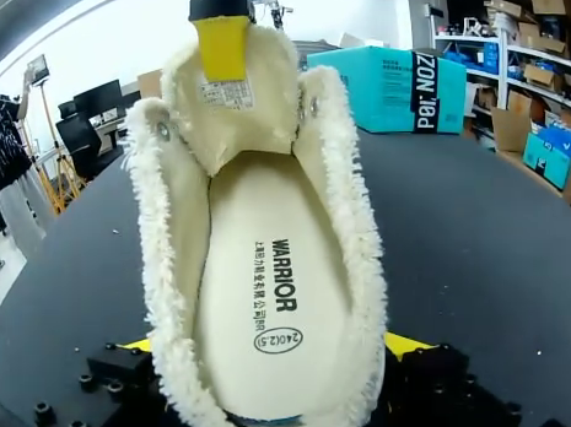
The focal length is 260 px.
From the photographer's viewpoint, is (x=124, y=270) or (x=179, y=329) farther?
(x=124, y=270)

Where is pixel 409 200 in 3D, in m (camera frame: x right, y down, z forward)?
(0.109, -0.013, 0.209)

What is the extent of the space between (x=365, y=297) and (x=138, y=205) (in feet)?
0.831

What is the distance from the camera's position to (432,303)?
11.8 centimetres

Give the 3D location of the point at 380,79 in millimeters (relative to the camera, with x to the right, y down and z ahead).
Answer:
(145, -208, 340)

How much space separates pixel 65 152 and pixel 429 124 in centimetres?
280.5

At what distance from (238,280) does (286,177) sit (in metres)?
0.078

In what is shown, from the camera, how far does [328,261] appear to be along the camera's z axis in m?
0.116

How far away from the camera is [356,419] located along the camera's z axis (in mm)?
45

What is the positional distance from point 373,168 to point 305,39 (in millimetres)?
3001

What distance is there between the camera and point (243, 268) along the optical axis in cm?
11.8

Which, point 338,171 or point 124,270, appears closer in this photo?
point 338,171

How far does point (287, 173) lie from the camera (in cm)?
16.6

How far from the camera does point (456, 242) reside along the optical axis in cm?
15.7

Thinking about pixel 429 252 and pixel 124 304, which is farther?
pixel 429 252

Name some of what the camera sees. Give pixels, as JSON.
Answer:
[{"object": "shoe tongue", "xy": [231, 107]}]

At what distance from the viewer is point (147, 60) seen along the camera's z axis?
2406mm

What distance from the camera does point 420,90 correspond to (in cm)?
35.5
